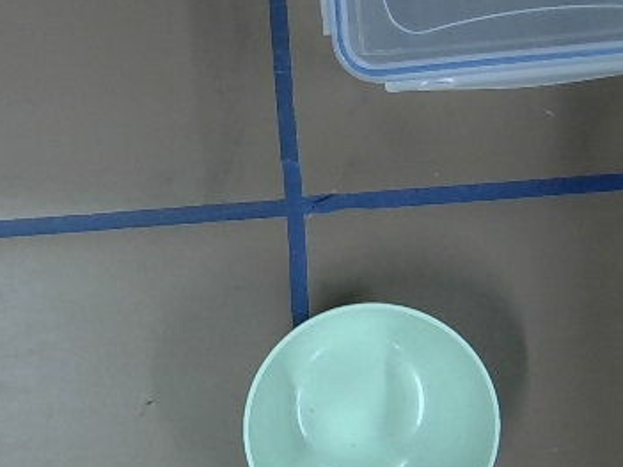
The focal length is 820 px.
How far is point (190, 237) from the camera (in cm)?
47.5
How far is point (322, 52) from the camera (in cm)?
46.2
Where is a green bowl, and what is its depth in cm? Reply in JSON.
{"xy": [371, 416], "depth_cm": 48.2}
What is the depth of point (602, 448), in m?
0.489
